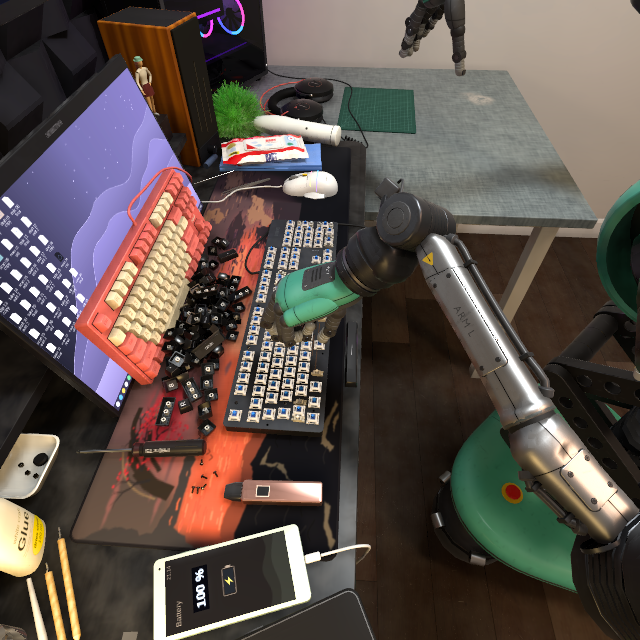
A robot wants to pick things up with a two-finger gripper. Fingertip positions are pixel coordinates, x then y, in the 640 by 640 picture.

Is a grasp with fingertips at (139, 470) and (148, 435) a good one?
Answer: Yes

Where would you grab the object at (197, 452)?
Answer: [[139, 468], [147, 437]]

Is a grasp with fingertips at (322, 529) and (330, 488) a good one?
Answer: No

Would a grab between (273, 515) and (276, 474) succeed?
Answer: Yes

